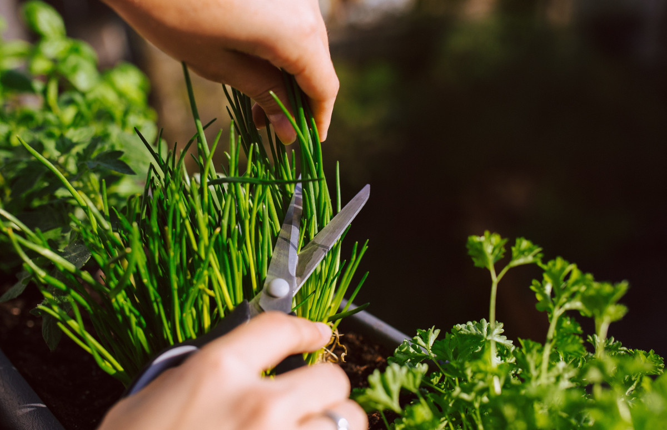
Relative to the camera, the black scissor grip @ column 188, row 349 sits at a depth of 0.234 metres.
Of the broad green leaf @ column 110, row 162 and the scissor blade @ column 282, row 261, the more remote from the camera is the broad green leaf.
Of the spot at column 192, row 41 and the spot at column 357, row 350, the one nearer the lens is the spot at column 192, row 41.
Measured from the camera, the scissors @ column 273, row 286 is 0.264 metres away.
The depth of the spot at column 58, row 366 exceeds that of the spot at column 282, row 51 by 0.133 metres.
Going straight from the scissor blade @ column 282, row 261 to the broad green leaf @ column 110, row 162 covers 0.161 metres.
